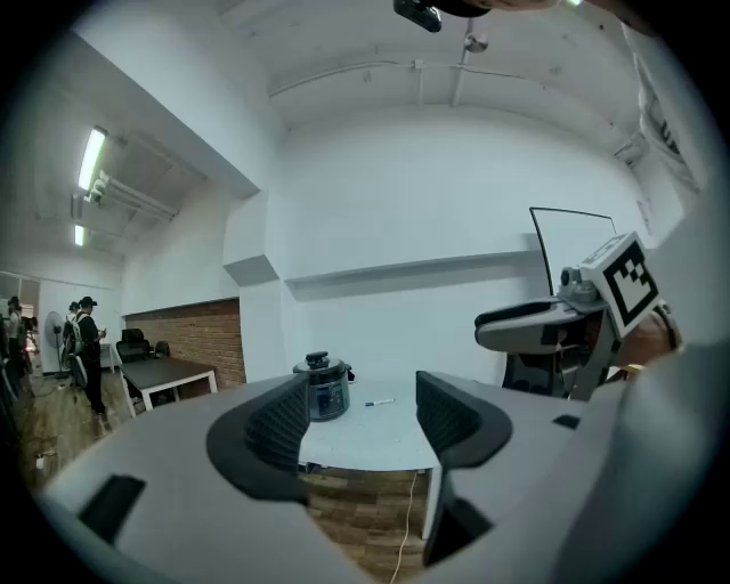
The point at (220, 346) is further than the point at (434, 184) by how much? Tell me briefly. My estimate is 0.32 meters.
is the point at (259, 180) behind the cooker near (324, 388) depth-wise Yep.
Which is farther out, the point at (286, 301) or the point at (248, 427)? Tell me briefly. The point at (286, 301), it's more distant.
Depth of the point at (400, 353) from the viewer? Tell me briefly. It's about 1.08 meters away.
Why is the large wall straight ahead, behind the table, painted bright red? It isn't red; that wall is white.
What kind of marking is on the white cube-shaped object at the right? It has a black-and-white square marker pattern, like a fiducial tag.
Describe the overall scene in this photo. A wide fisheye view looks past two dark gripper jaws toward a white table holding a dark, rounded kitchen appliance and a pen-like object. A second gripper-like device with a patterned cube is at the right. On the left, the room opens to a dark-topped table, a fan and a few people standing on a wood-look floor.
